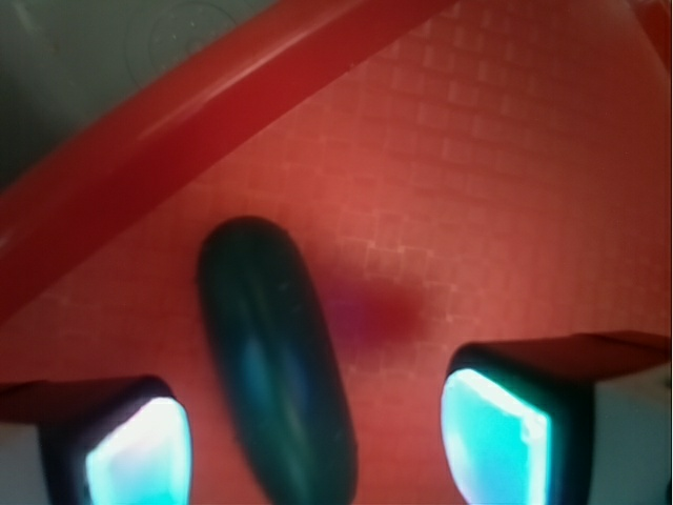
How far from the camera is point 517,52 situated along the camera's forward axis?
0.334 ft

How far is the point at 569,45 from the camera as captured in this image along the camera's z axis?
4.10 inches

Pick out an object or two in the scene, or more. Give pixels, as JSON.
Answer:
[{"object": "pickle", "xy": [274, 362]}]

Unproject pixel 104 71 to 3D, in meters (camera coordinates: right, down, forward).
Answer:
(-0.057, -0.049, 0.086)

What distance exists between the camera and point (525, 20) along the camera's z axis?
10.1 centimetres

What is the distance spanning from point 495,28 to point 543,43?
0.058 ft

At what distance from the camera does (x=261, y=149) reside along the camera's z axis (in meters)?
0.094

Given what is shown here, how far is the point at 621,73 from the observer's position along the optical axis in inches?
4.24

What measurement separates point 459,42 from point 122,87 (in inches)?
3.78

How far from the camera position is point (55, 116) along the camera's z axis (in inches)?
3.36

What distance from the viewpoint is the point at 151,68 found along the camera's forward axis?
0.088 metres

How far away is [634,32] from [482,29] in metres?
0.067

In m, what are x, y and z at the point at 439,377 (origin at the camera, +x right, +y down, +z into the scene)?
(0.037, 0.037, 0.107)

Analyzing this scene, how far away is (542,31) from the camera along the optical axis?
0.102m

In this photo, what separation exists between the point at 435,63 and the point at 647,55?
8.8 centimetres
